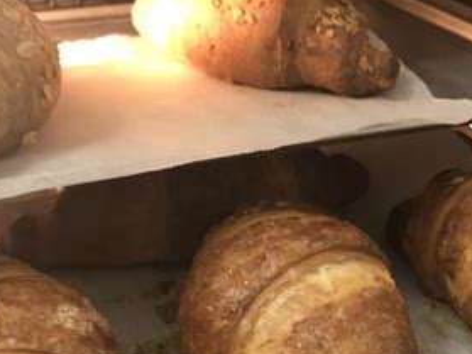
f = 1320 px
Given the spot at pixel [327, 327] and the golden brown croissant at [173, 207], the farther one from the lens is the golden brown croissant at [173, 207].
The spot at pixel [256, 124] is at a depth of 20.0 inches.
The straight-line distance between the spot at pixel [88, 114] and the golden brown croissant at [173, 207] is 2.7 inches.
